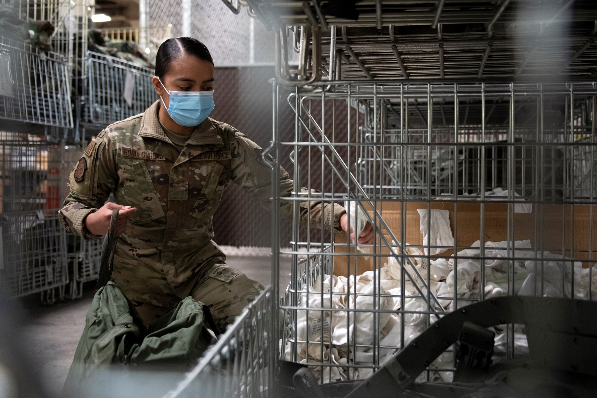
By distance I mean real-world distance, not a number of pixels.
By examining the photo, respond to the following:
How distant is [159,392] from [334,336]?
1.67ft

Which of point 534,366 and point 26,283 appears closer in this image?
point 534,366

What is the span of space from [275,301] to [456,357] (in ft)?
1.52

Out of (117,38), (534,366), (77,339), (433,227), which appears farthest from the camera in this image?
(117,38)

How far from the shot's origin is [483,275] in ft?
4.01

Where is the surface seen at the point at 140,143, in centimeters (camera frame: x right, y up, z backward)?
(-60, 21, -189)

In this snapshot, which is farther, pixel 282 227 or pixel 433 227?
pixel 282 227

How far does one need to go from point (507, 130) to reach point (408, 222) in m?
1.58

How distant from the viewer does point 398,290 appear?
1.56m

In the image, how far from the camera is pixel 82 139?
3.75 meters

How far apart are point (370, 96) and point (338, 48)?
0.70 ft

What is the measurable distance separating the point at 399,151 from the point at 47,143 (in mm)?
2539

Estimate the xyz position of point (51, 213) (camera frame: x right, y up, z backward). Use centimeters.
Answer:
(-175, -11, -351)

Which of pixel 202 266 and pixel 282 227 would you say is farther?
pixel 282 227

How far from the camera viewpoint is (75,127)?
367 centimetres

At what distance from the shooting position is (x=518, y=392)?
103cm

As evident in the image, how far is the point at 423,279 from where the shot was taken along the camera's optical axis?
136cm

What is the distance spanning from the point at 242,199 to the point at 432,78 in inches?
180

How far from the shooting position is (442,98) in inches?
93.2

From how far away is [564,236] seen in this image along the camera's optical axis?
1243mm

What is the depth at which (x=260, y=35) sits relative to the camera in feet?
19.4

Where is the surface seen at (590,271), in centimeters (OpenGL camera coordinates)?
(71, -17, -119)

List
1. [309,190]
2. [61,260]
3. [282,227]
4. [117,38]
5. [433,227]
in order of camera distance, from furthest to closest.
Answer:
[117,38], [282,227], [61,260], [433,227], [309,190]
